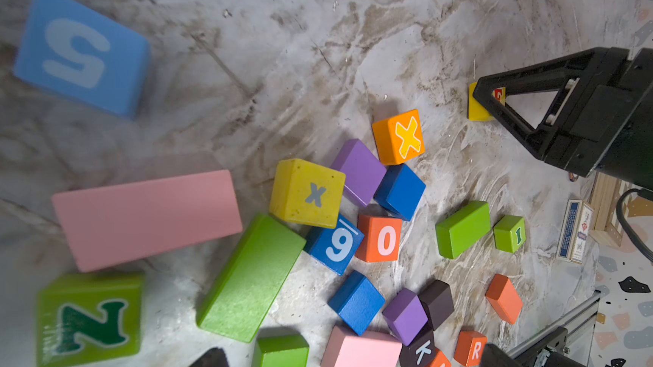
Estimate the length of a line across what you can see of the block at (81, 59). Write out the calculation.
Real span ≈ 3.0 cm
Edges: (68, 97), (99, 13)
Span in pixels = √((99 - 68)² + (97 - 13)²) = 90 px
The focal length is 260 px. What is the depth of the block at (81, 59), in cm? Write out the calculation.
Distance = focal length × real span / span in pixels = 260 × 3.0 / 90 = 8.7 cm
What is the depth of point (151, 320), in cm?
12.5
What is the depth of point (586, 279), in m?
0.50
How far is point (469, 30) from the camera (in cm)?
22.2
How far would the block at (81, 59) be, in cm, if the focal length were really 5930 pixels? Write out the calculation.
Distance = focal length × real span / span in pixels = 5930 × 3.0 / 90 = 197.7 cm
